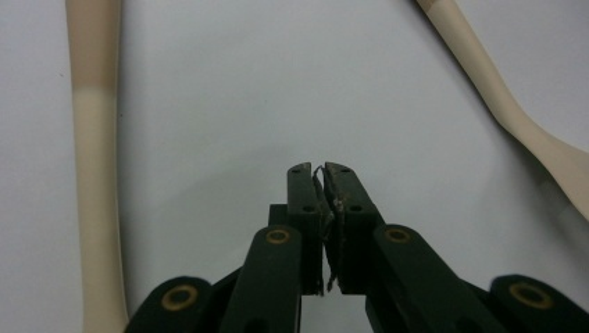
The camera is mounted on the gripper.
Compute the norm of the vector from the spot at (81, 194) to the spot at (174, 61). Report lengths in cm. 7.0 centimeters.
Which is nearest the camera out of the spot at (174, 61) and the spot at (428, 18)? The spot at (174, 61).
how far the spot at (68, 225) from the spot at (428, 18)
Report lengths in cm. 19.8 centimeters.
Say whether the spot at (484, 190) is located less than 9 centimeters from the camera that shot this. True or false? False.
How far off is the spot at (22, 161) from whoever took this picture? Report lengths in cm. 12.2 centimeters.
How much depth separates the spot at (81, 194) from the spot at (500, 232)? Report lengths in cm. 2.6 centimeters.
